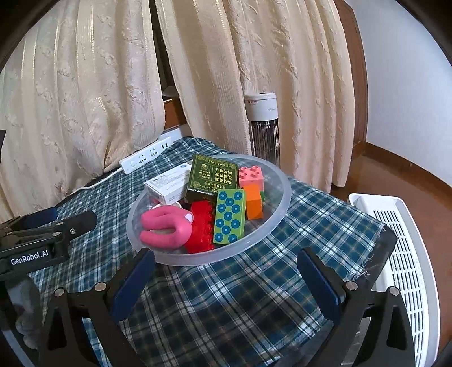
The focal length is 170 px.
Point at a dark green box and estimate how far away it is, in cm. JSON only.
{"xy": [211, 175], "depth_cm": 22.1}
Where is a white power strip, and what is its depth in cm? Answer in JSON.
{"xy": [141, 157], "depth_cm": 47.2}
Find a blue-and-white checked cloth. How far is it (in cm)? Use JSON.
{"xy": [242, 310], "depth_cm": 12.6}
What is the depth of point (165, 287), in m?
0.156
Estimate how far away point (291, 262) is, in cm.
15.6
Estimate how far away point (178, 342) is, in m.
0.107
